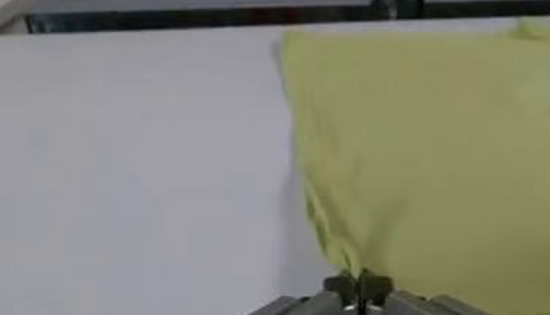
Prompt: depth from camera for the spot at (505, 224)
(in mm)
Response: 267 millimeters

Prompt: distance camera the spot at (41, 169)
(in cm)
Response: 34.5 centimeters

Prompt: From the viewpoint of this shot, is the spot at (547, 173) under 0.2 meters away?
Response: no

